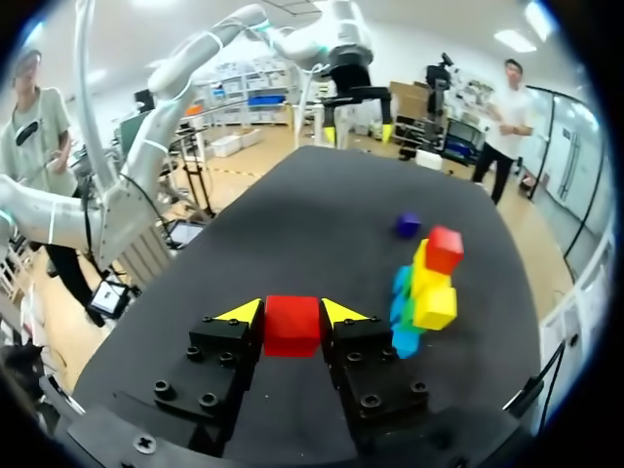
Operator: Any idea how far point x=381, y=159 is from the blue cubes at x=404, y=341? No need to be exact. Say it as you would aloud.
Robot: five hundred sixty-five millimetres
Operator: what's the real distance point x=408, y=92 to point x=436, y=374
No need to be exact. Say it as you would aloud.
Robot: three thousand nine hundred forty-seven millimetres
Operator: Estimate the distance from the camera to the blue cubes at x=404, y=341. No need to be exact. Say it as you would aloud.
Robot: one hundred sixty-six millimetres
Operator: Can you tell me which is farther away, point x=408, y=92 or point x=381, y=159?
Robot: point x=408, y=92
